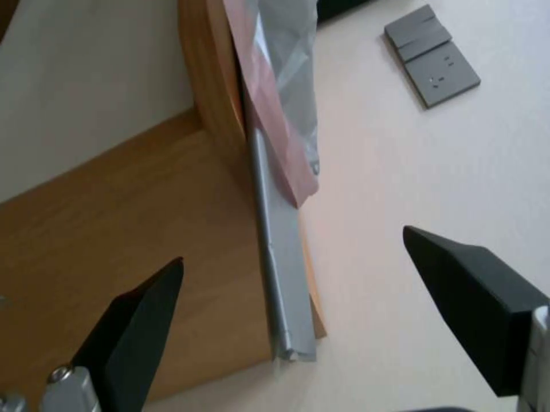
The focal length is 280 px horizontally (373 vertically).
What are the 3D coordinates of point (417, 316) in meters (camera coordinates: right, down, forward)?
(0.174, 0.099, 0.342)

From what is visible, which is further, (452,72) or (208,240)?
(452,72)

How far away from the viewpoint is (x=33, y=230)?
121 millimetres

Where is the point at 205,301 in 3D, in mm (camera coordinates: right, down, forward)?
(-51, 50, 202)

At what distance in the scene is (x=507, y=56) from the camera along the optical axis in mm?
434

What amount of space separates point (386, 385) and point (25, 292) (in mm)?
340

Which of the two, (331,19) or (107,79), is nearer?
(107,79)

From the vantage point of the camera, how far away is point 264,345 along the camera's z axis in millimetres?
314

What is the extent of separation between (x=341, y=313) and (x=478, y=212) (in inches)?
8.14

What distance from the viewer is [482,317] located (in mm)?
80

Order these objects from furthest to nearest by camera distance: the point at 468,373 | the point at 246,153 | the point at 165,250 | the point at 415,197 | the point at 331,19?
the point at 331,19 > the point at 415,197 > the point at 468,373 > the point at 165,250 > the point at 246,153

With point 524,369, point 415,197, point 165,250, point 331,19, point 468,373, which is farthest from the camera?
point 331,19

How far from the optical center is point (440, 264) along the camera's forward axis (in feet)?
0.319

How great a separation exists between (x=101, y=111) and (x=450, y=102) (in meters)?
0.480

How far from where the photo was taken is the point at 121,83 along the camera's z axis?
0.118m

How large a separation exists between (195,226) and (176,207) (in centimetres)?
1.5

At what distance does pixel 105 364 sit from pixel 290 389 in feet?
1.042

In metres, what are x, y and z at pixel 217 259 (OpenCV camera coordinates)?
(-0.035, 0.023, 0.167)

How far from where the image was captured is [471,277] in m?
0.083

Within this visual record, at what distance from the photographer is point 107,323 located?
87 mm

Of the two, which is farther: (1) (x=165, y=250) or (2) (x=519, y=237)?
(2) (x=519, y=237)

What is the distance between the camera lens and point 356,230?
402 mm

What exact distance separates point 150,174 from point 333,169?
1.203 feet
